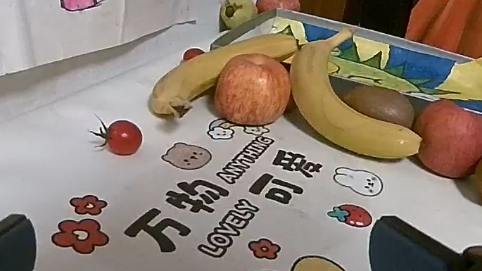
Query: If the small red cherry tomato at (123, 136) were pushed sideways toward the image's middle, would it go right or left?
A: left
B: right
Result: B
Query: Going to the pale red apple at (252, 90) after the small red cherry tomato at (123, 136), would the gripper head left or right?
A: right
B: left
Result: A
